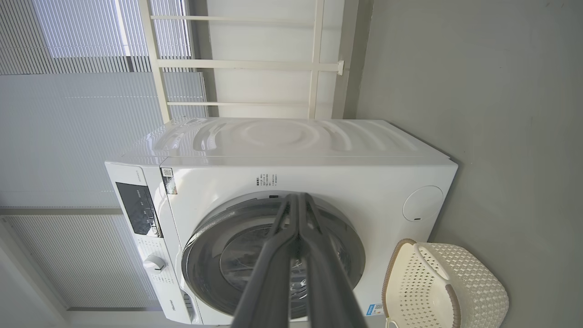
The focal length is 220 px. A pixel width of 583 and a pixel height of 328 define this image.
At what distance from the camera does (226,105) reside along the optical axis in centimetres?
119.1

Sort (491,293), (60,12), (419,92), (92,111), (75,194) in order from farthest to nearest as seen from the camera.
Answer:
(75,194)
(92,111)
(60,12)
(419,92)
(491,293)

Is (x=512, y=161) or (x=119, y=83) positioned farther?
(x=119, y=83)

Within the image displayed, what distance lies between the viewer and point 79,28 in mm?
1059

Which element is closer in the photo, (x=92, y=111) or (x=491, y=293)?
(x=491, y=293)

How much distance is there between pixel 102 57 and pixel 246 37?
76.8cm

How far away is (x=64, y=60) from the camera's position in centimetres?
111.9

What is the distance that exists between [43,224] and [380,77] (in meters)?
2.471

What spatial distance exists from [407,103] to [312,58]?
599 mm

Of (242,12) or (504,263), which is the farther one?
(242,12)

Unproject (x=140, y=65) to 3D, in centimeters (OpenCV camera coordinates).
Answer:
(-79.0, -50.7, 115.6)

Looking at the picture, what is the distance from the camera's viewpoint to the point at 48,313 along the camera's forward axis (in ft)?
6.055

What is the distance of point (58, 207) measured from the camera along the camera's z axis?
1.487 m

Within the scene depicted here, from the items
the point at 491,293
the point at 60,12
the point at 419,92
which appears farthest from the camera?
the point at 60,12

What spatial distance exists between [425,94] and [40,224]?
2.573 m

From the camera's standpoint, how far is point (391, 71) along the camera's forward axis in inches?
32.47

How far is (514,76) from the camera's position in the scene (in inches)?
15.41

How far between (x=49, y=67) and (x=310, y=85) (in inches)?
55.43

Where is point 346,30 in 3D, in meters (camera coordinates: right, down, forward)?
(0.273, -0.636, 1.069)

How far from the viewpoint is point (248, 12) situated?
41.12 inches

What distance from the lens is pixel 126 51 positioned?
1118 millimetres

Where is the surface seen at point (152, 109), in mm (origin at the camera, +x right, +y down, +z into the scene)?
(-785, -298, 1258)

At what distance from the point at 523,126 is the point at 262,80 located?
1045 mm
